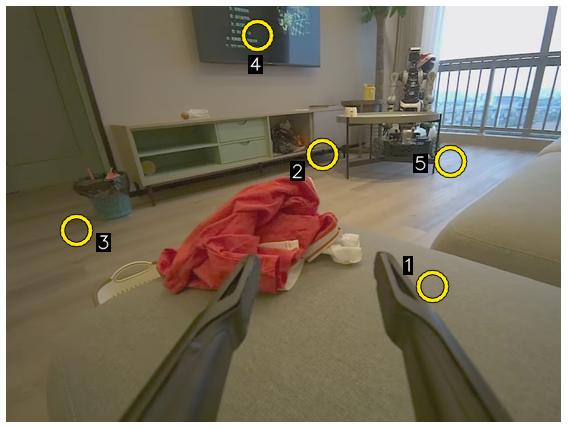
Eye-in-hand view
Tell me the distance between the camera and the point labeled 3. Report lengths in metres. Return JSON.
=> {"estimate_m": 1.67}
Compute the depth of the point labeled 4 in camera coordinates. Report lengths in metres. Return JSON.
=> {"estimate_m": 2.21}
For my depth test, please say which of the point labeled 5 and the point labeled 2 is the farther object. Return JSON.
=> {"estimate": "point labeled 2"}
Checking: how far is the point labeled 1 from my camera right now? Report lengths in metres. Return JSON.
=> {"estimate_m": 0.32}
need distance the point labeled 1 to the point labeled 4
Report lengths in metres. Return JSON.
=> {"estimate_m": 2.41}
